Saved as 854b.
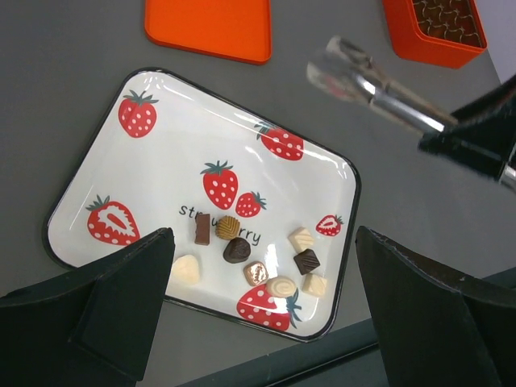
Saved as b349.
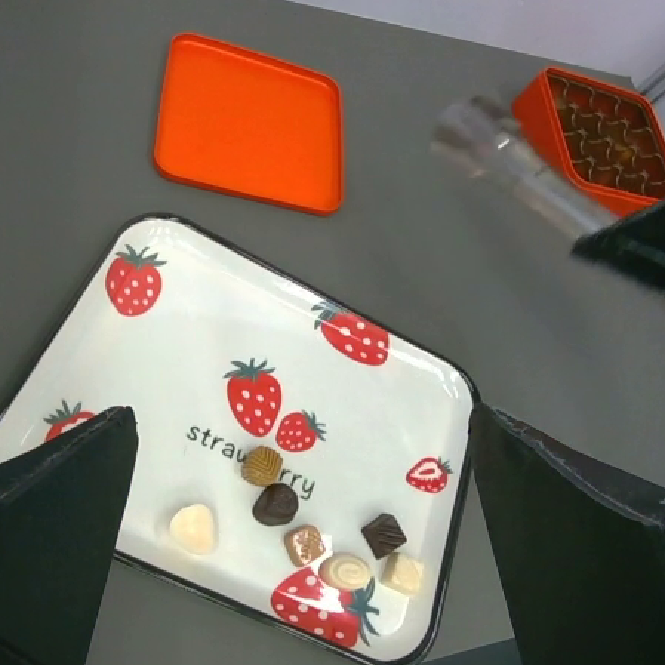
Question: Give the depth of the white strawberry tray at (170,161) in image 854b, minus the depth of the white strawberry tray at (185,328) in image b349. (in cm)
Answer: -7.7 cm

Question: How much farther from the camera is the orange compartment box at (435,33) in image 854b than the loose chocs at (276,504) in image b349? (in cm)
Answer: 15.8 cm

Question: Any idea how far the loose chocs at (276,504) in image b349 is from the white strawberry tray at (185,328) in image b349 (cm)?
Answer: Around 15.7 cm

